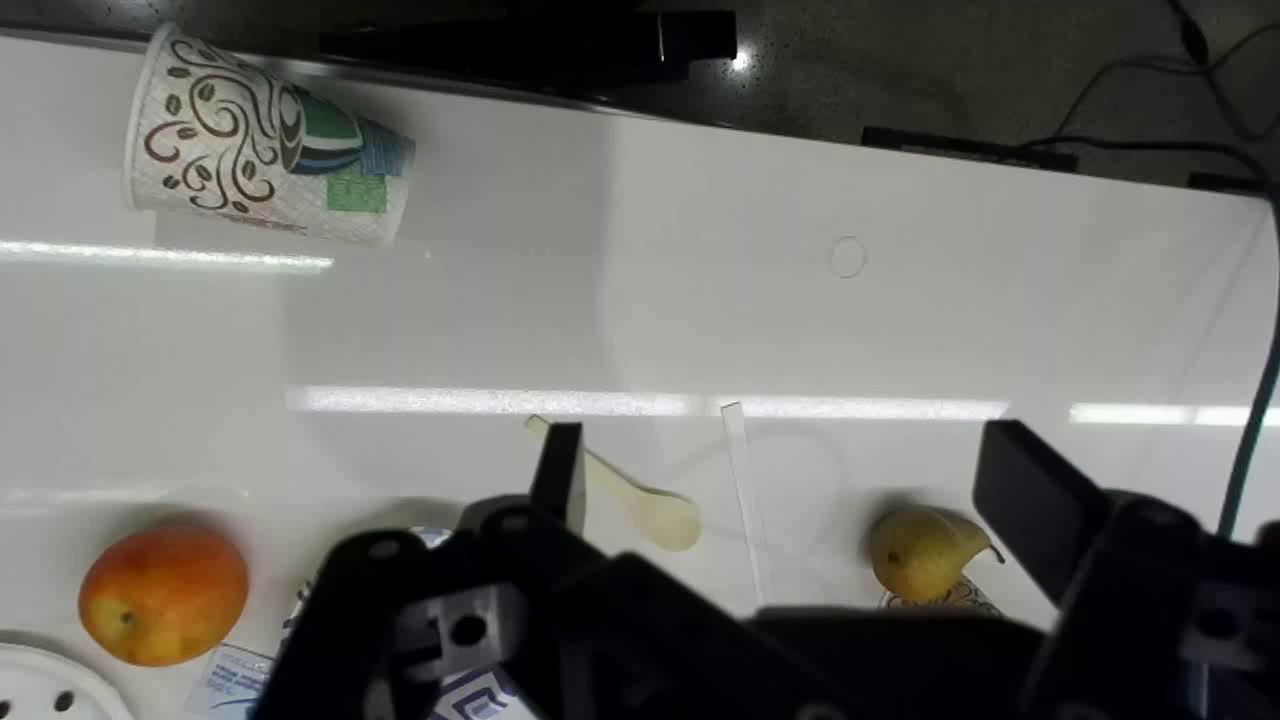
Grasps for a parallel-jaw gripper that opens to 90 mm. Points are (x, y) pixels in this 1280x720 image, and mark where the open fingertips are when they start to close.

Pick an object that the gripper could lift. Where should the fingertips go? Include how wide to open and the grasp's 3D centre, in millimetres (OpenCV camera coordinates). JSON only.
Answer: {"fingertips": [[85, 554], [249, 623]], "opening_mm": 90, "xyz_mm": [-261, 125, 405]}

